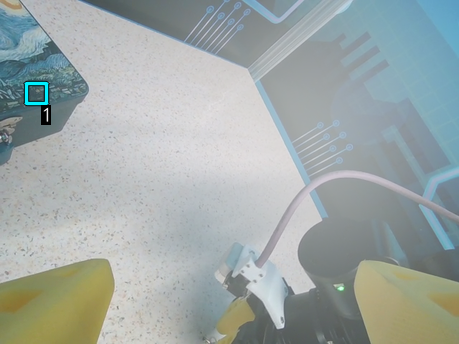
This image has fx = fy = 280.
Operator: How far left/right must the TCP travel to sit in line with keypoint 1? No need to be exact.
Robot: left by 0.18 m
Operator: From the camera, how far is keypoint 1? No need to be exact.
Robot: 0.24 m
